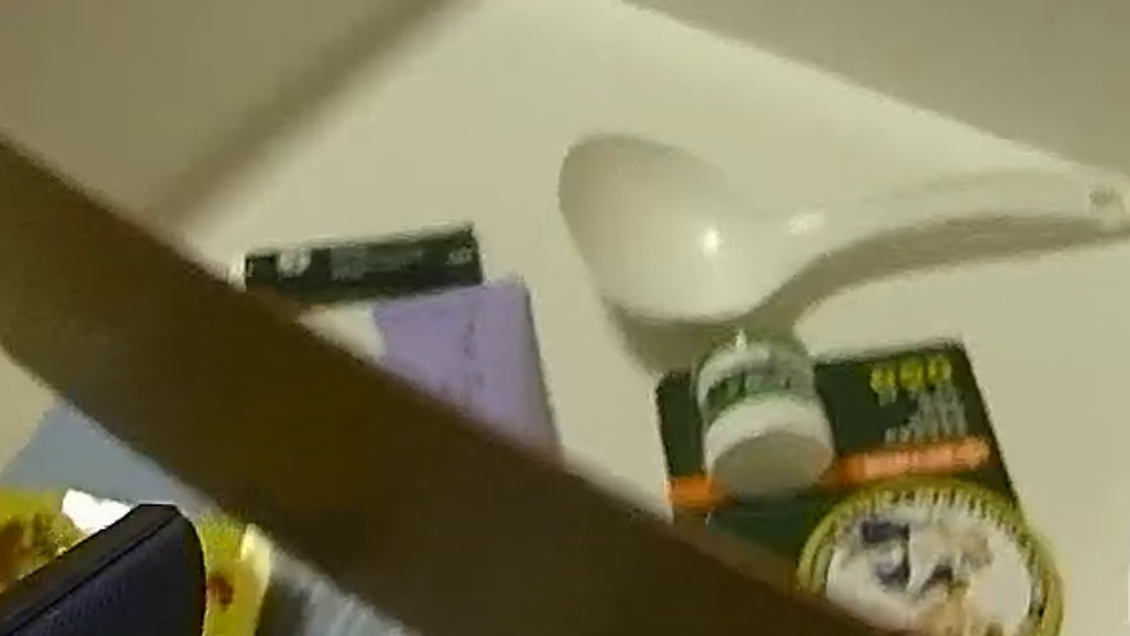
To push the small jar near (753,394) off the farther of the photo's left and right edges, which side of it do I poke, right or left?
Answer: right
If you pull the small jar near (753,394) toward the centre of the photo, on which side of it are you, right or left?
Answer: left
